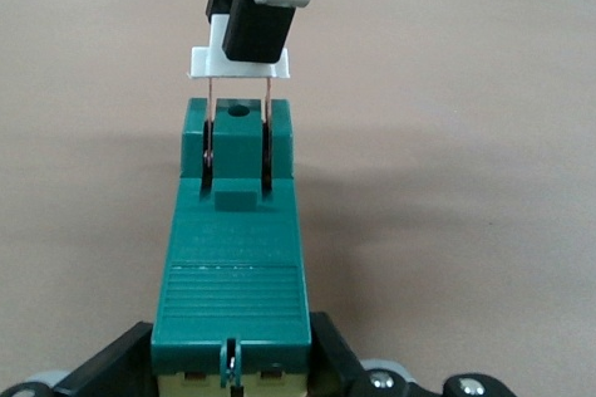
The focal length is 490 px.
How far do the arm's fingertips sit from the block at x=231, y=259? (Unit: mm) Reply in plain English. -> The gap between the jaw tips and the block at x=231, y=259 is about 34 millimetres.
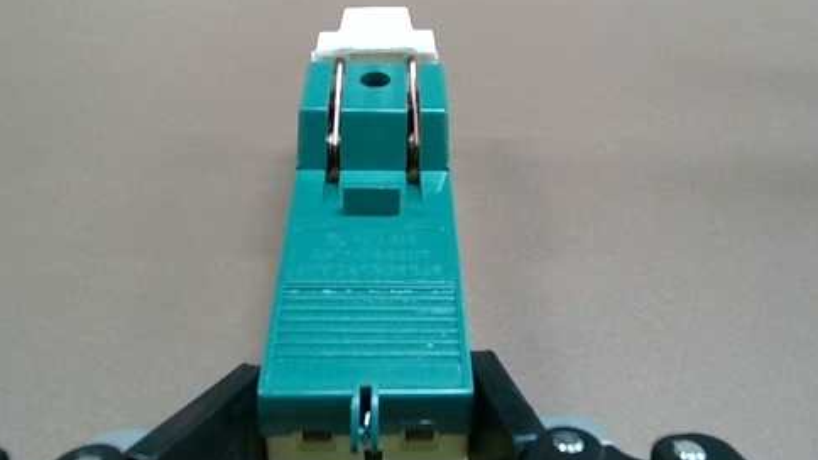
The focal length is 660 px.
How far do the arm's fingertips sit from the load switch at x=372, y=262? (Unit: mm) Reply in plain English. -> The gap between the jaw tips and the load switch at x=372, y=262 is about 35 millimetres.
